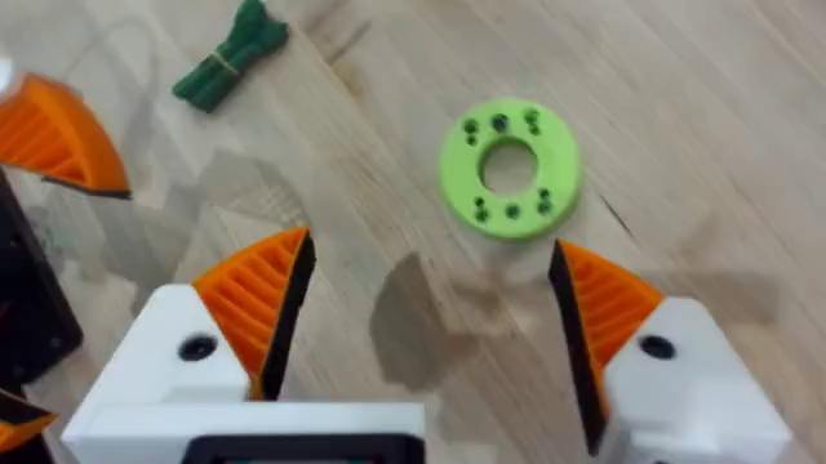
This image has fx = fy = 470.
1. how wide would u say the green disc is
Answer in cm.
I'd estimate 8.9 centimeters.
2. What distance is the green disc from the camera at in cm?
It's 31.8 centimeters away.
